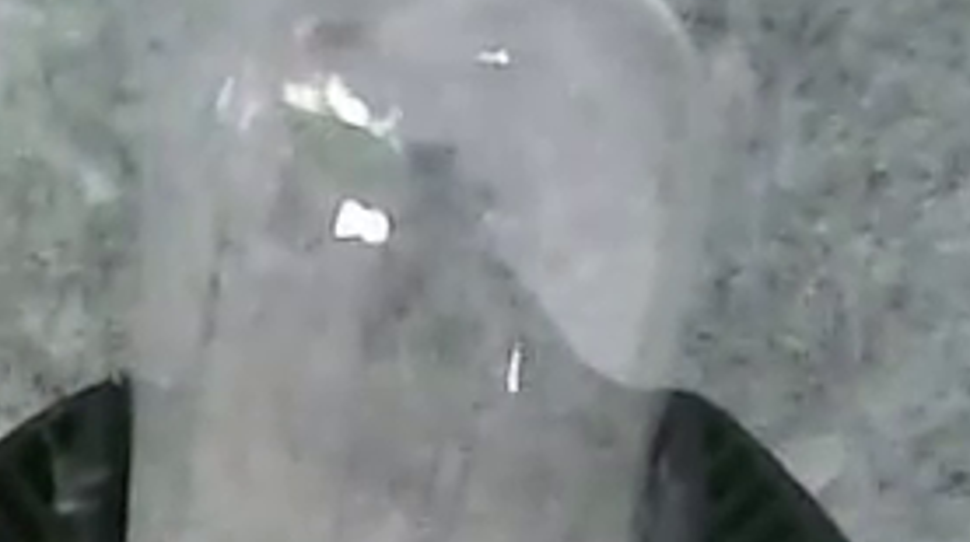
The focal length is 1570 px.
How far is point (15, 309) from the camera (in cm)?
13.8
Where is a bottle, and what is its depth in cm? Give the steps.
Position in the image: (428, 159)
Endpoints: (136, 347), (652, 400)
Apparent size = sqrt((652 - 136)^2 + (400 - 347)^2) = 519 px
Actual size: about 4.4 cm
Distance = focal length * actual size / apparent size = 1570 * 4.4 / 519 = 13.3 cm
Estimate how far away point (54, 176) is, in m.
0.13
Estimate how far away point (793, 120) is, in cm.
13.6
